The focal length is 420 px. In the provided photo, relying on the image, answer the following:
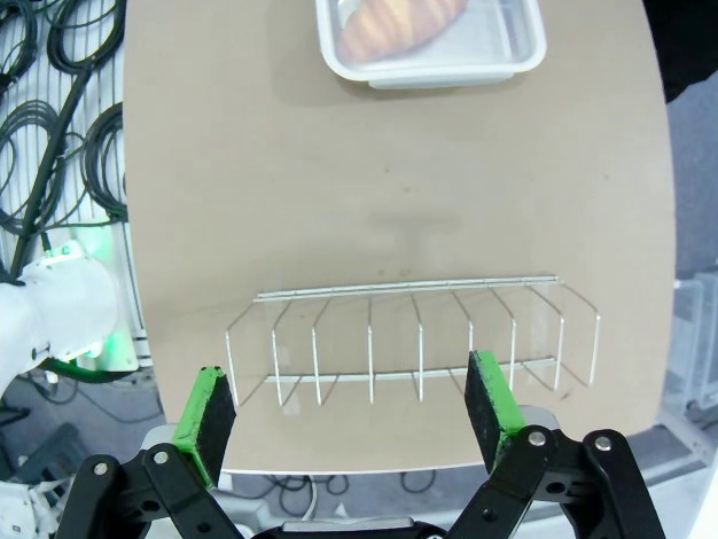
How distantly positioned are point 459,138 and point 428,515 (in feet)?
5.529

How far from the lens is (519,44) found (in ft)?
1.141

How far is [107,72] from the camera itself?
0.521 meters

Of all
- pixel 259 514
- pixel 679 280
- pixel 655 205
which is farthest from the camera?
pixel 259 514

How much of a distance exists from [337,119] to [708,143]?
1.578 metres

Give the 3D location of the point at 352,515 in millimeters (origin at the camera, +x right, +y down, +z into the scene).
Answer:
(-29, 1059, 1581)

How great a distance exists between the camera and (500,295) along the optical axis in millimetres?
389

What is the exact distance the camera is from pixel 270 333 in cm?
41.7

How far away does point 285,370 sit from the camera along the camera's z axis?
0.421 meters

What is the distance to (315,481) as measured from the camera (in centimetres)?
158.0

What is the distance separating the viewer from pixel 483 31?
0.356 m

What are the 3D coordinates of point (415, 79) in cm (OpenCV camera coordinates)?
(4.9, -16.5, 33.4)

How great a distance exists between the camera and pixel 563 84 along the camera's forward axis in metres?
0.354

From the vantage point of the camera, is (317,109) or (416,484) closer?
(317,109)

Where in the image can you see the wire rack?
[410, 340]

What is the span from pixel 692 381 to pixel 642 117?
142.5 centimetres

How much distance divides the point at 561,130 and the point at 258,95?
0.302 meters

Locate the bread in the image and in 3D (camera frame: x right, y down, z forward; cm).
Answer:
[403,21], at (4.2, -24.2, 35.5)

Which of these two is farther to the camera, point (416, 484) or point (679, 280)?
point (416, 484)
